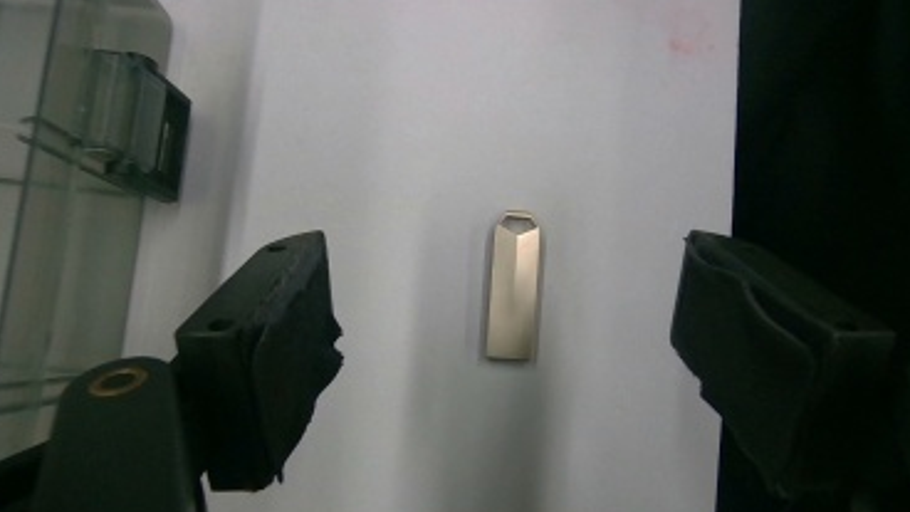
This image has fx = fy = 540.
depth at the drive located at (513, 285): 14.0 centimetres
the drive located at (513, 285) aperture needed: 1.2 centimetres
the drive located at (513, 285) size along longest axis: 3.9 centimetres
